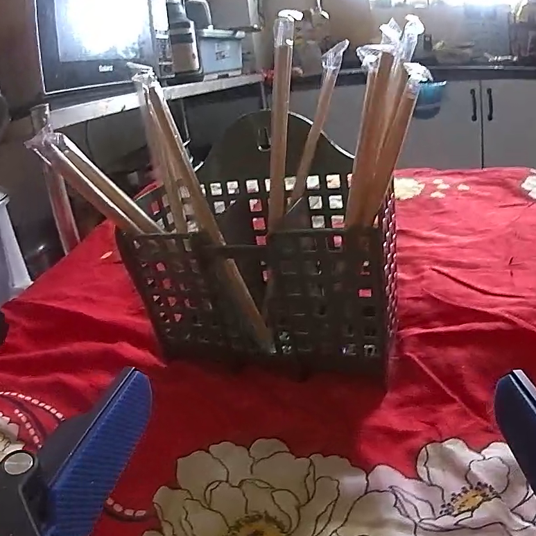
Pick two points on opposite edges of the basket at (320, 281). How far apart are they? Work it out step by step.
Actual size ≈ 17.1 cm
Edges: (252, 362), (264, 111)
Size in the image = √((264 - 252)² + (362 - 111)²) = 251 px
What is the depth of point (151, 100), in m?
0.220
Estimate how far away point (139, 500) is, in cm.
18.4
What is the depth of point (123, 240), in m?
0.264
